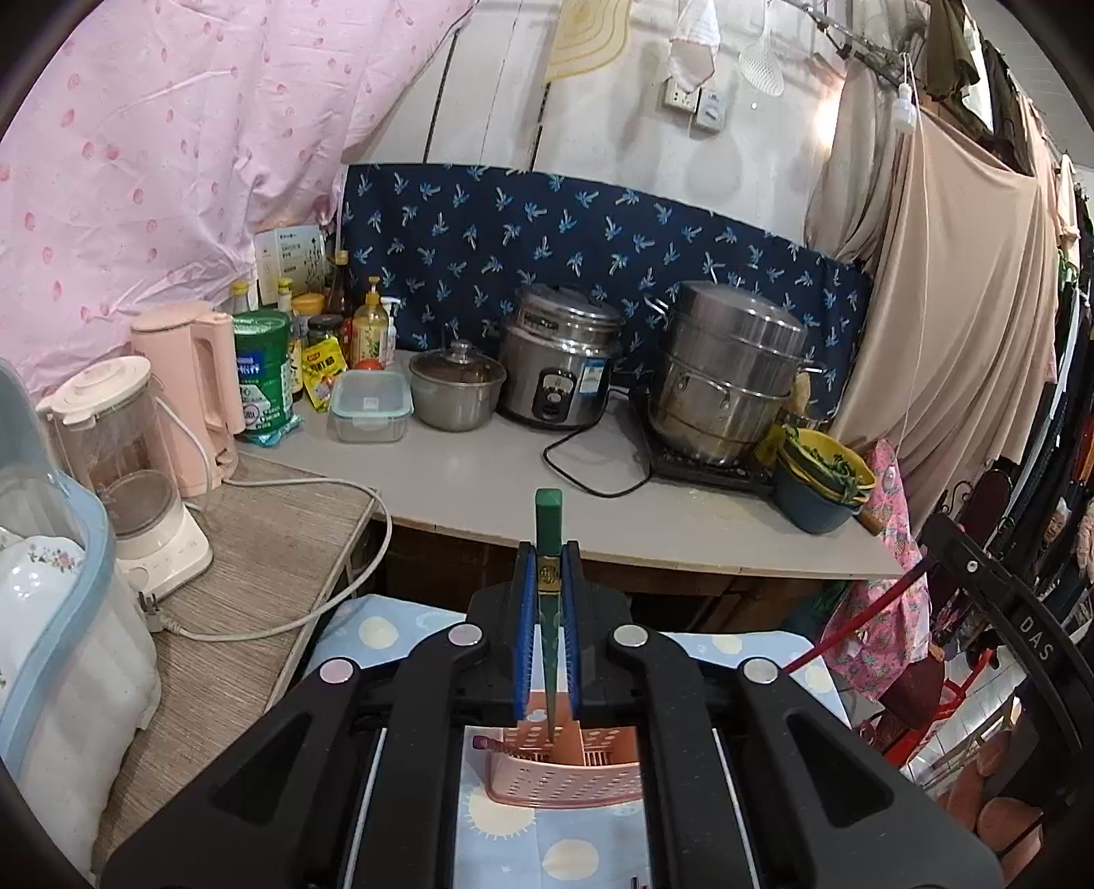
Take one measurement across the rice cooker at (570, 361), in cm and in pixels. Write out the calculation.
Physical span: about 22.1 cm
Edges: (501, 344), (610, 371)
Span in pixels = sqrt((610 - 501)^2 + (371 - 344)^2) = 112 px
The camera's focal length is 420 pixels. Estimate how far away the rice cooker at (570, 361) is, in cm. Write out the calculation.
Depth = focal length * physical span / span in pixels = 420 * 22.1 / 112 = 82.9 cm
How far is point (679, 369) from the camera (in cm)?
73.8
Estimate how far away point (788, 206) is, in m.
0.94
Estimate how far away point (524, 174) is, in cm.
83.3
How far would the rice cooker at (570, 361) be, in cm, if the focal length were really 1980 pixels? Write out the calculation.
Depth = focal length * physical span / span in pixels = 1980 * 22.1 / 112 = 390.7 cm
